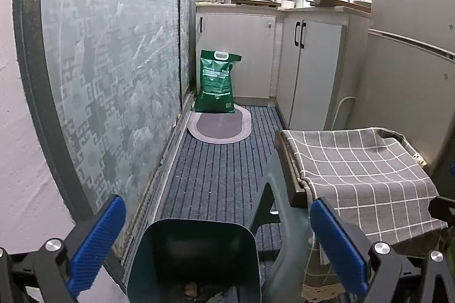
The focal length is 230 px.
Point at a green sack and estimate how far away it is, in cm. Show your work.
Pixel: (214, 98)
Edges: (214, 112), (221, 51)
Span in the image = sqrt((221 - 214)**2 + (112 - 51)**2) = 61 px
True span ~ 42.0 cm
Depth = focal length * true span / span in the image = 230 * 42.0 / 61 = 158.4 cm
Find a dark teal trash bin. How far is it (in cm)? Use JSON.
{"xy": [214, 255], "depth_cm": 48.5}
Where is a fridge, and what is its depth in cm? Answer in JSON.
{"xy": [409, 89], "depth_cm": 38.9}
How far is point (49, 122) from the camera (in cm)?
25.7
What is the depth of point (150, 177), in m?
0.77
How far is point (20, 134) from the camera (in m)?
0.17
